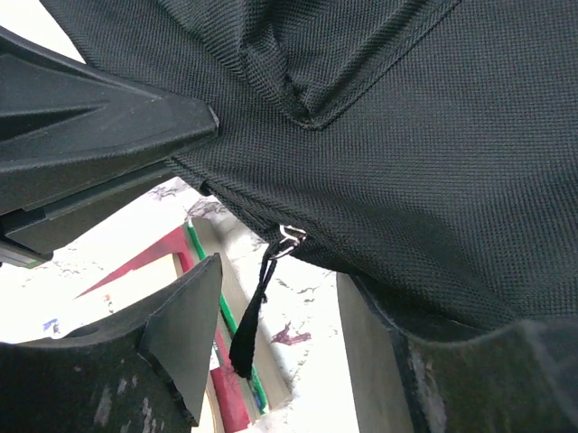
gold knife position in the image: not found
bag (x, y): (433, 135)
